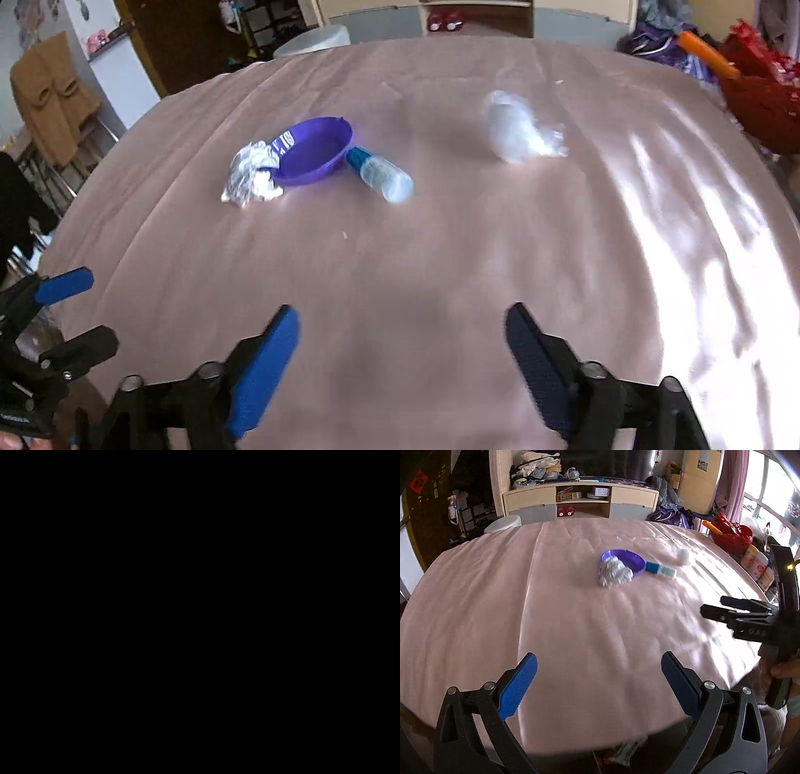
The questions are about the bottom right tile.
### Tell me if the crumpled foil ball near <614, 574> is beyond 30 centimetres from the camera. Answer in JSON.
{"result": false}

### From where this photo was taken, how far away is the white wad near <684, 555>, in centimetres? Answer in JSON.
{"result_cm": 27.0}

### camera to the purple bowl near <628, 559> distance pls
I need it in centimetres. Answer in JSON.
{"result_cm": 27.2}

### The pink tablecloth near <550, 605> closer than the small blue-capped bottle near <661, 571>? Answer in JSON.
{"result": true}

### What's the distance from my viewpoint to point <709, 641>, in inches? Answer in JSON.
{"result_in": 6.8}

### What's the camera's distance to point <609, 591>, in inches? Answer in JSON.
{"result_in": 8.5}

